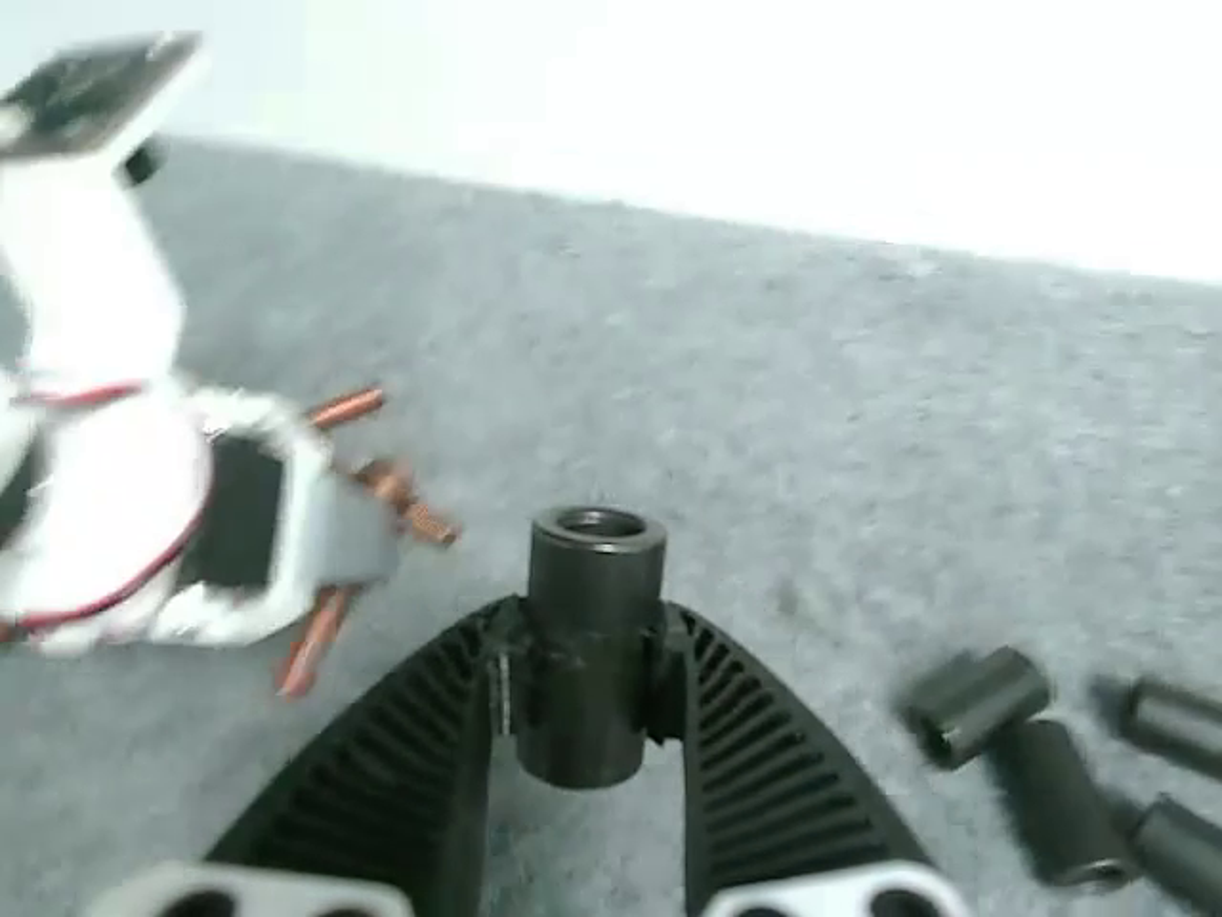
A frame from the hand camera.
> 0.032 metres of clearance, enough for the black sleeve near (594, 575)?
Yep.
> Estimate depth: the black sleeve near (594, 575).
111 millimetres.
